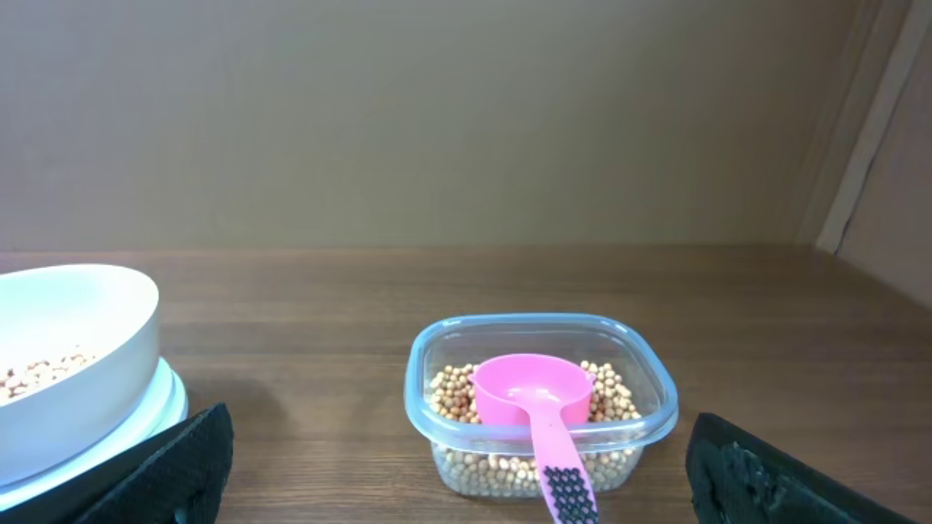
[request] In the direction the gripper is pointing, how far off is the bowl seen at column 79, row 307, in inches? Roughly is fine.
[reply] 9 inches
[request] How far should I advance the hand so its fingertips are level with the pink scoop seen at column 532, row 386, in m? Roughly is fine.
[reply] 0.18 meters
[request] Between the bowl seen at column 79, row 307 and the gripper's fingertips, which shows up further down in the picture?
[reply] the gripper's fingertips
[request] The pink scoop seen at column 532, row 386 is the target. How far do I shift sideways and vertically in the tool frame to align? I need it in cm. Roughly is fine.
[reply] right: 5 centimeters / down: 14 centimeters
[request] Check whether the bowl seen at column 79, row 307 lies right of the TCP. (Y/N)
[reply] N
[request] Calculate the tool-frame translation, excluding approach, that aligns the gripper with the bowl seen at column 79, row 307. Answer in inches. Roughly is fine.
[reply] left: 11 inches / down: 4 inches
